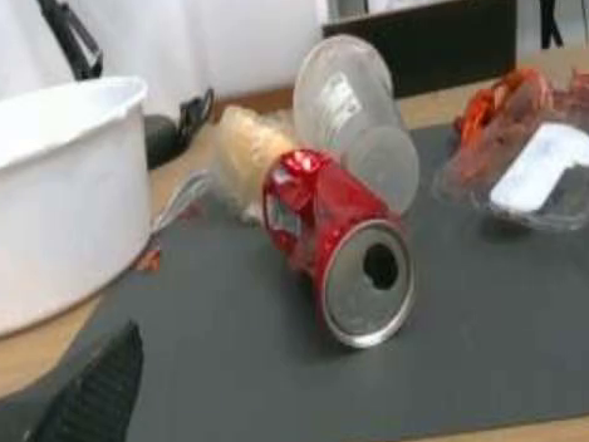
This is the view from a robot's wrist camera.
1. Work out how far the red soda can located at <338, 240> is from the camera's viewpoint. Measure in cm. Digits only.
29.9
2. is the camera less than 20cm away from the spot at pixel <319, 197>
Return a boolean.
false
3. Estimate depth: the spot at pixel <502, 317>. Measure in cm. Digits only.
31.3
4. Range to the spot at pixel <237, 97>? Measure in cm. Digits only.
81.0
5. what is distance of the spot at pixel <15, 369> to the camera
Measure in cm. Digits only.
38.6
